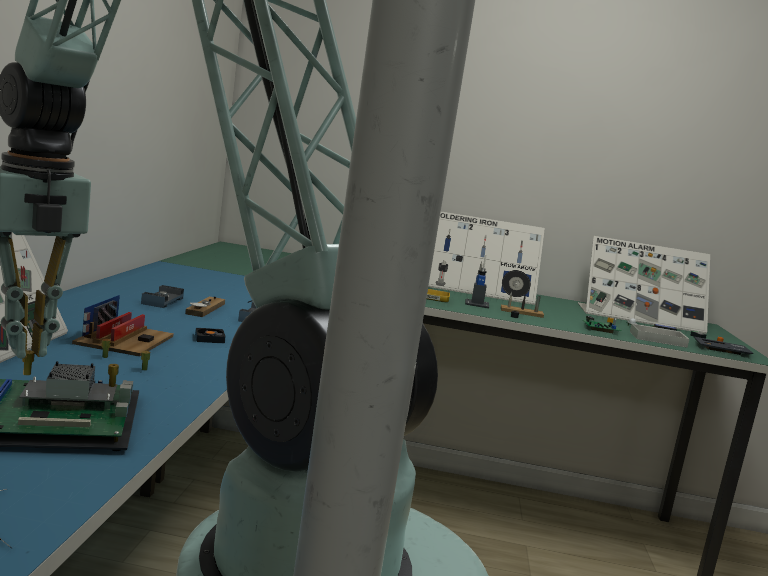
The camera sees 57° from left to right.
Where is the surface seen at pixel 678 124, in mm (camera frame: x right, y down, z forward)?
(1083, -601, 2597)

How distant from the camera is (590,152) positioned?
2651 mm

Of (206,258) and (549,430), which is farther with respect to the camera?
(549,430)

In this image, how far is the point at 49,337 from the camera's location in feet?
3.368

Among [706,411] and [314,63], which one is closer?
[314,63]

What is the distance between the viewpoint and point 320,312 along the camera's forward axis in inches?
22.20

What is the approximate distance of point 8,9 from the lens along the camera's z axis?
141.3cm

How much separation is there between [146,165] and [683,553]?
2.279m

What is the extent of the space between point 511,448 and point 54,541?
233.5 cm

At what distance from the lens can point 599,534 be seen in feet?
8.535

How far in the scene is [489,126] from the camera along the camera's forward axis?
8.786 feet

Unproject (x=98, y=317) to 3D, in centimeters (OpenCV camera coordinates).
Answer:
(-57.5, 5.9, 142.2)

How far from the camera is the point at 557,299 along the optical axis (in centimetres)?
270.6

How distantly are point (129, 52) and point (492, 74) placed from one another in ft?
4.349

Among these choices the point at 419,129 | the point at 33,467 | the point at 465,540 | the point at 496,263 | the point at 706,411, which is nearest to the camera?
the point at 419,129

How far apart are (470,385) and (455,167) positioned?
87.5cm

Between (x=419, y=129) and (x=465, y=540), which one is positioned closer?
(x=419, y=129)

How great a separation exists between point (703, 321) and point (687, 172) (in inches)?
22.22

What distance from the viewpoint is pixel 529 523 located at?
8.545ft

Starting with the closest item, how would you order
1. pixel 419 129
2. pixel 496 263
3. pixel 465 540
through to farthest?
pixel 419 129 < pixel 465 540 < pixel 496 263

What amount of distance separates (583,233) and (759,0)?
1.005 m

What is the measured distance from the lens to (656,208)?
2658 millimetres

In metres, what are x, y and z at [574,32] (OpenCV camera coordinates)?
(0.697, -0.935, 2.584)
